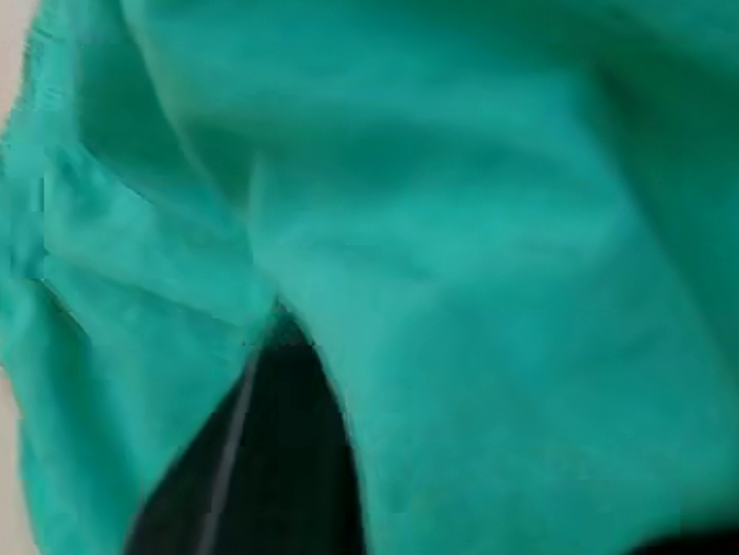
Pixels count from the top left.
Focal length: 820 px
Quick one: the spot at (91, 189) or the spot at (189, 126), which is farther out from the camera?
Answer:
I'd go with the spot at (91, 189).
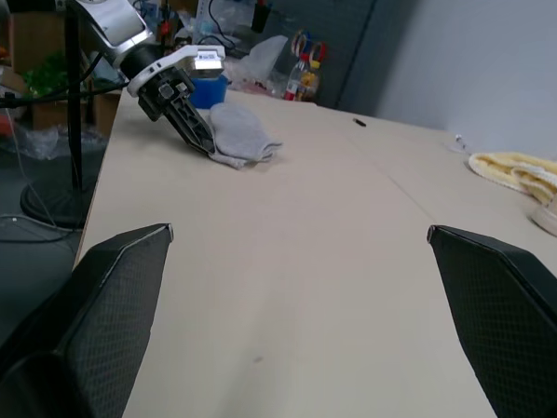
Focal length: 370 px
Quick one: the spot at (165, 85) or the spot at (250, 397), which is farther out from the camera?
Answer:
I'd go with the spot at (165, 85).
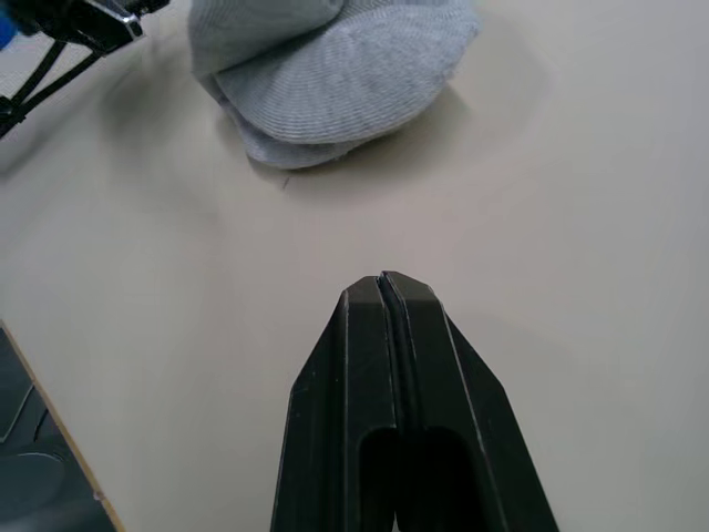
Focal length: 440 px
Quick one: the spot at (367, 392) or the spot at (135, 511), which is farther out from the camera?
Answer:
I'd go with the spot at (135, 511).
